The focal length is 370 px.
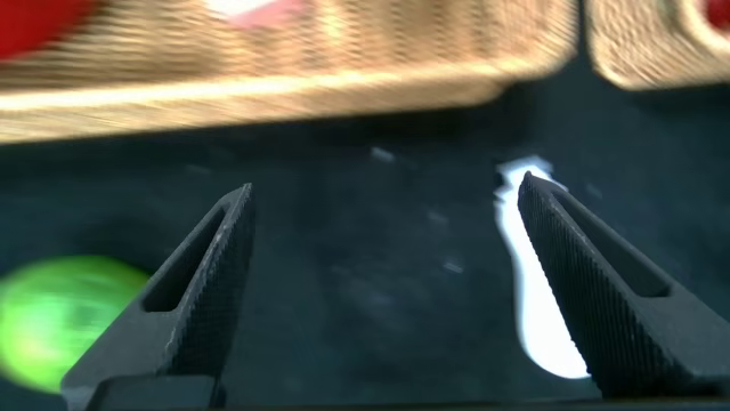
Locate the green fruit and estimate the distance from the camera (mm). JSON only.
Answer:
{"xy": [51, 320], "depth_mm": 163}

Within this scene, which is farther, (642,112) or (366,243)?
(642,112)

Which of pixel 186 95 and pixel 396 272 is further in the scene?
pixel 396 272

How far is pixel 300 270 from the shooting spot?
23.8 cm

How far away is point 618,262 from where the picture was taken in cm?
8.8

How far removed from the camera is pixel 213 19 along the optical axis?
21.9 cm

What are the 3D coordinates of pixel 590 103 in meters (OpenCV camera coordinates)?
(0.171, -0.074, 0.268)

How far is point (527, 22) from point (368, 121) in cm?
10.6

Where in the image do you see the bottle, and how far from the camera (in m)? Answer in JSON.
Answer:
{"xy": [538, 325], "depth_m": 0.244}

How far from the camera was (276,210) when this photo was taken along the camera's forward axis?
0.235 meters

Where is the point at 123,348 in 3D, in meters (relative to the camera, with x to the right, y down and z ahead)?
(-0.043, 0.026, 0.067)

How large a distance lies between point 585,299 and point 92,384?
0.340ft

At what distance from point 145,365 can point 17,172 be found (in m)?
0.225

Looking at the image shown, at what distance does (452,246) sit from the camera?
0.254 meters

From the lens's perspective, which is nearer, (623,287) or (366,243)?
(623,287)

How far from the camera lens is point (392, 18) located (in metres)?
0.239

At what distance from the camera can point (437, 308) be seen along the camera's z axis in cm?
25.2

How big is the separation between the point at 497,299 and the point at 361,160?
5.39 inches

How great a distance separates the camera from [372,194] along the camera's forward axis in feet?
0.803
